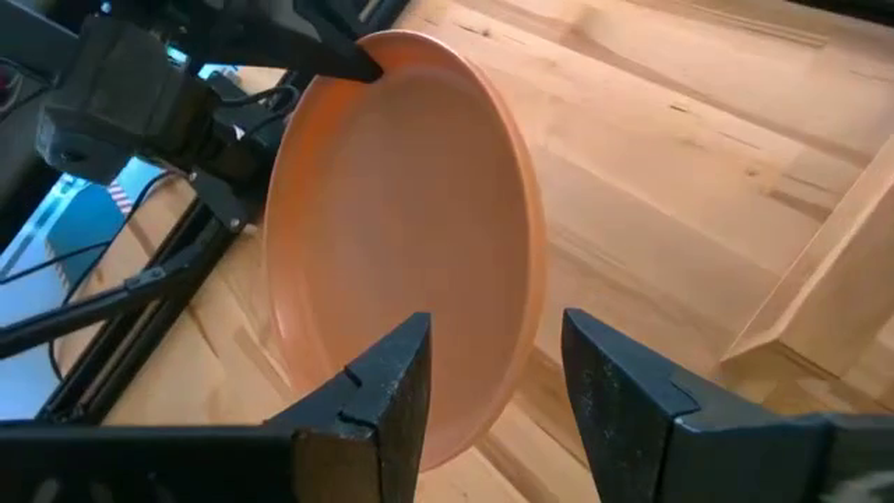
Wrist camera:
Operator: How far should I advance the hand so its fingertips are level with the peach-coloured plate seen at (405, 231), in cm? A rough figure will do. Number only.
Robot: 10
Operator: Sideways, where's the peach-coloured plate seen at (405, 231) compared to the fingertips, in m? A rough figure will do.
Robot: 0.03 to the left
